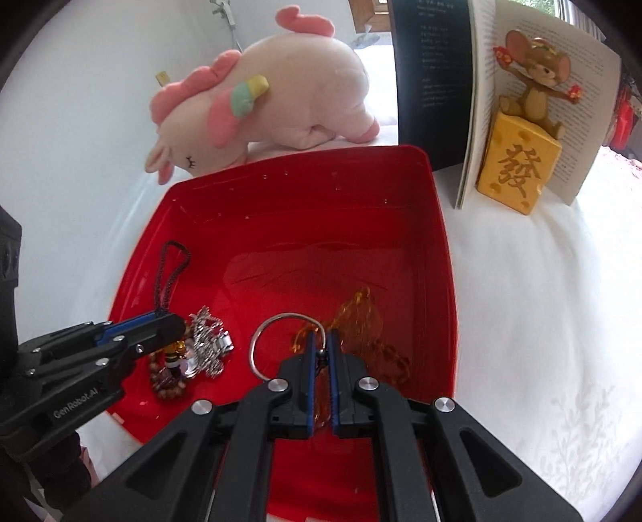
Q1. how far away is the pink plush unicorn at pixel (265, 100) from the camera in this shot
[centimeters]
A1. approx. 20.5 cm

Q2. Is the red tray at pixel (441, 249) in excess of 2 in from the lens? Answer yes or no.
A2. yes

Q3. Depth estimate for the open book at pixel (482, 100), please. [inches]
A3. approx. 4.4 in

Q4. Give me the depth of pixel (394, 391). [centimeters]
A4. approx. 7.4 cm

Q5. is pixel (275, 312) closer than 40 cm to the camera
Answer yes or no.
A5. yes

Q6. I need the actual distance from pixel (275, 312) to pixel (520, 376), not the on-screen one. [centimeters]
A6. approx. 19.6 cm

